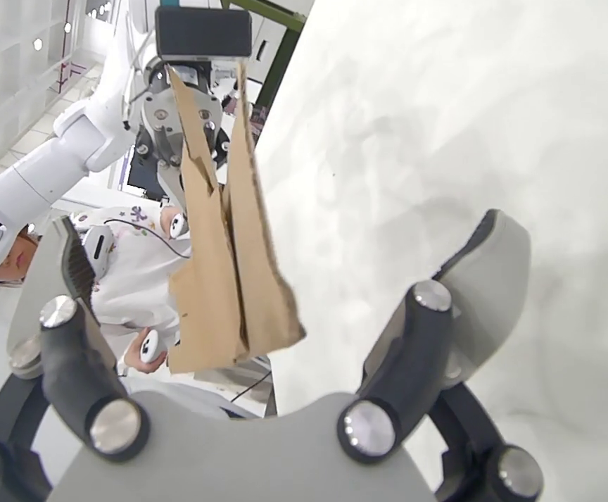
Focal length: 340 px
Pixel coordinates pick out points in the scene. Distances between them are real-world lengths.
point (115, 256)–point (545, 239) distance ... 976 millimeters
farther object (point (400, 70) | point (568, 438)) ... point (400, 70)
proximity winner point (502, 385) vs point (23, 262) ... point (502, 385)
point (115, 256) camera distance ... 907 millimeters
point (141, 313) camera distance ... 893 millimeters
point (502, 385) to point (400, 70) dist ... 278 millimeters
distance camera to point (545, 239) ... 196 millimeters
